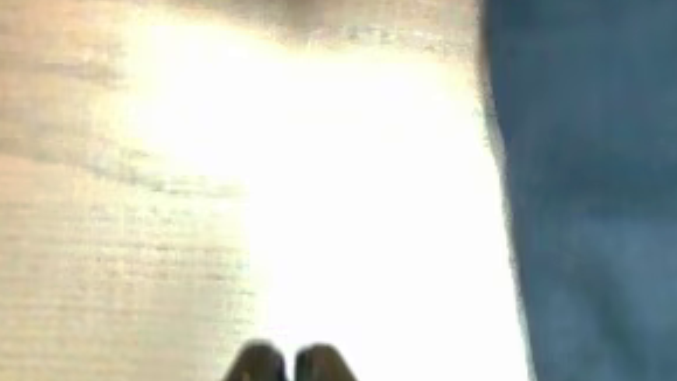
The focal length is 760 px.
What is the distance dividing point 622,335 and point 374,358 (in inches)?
1.98

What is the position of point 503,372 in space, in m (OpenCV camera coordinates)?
(0.034, 0.037, 0.164)

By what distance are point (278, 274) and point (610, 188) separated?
6.4cm

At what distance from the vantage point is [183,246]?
14.6 cm

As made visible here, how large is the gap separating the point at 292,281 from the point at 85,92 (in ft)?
0.176

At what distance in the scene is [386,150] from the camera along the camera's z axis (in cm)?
13.6

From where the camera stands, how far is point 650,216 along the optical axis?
14.5cm

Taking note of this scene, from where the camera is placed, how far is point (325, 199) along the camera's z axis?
0.141 m

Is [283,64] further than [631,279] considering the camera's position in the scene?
No

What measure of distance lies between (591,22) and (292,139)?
0.054 meters

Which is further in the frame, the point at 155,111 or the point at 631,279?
the point at 631,279

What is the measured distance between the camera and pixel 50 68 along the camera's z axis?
0.412 ft

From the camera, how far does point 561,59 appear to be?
12.7cm

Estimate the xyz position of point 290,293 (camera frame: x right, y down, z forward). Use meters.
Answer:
(-0.010, 0.020, 0.152)

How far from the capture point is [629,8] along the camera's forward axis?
12.3cm

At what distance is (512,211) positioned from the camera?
0.470 feet

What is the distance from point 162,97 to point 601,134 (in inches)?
3.02

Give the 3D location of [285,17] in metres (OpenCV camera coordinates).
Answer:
(-0.009, -0.028, 0.122)

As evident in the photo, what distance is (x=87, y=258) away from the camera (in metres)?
0.147

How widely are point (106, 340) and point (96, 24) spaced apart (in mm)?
69
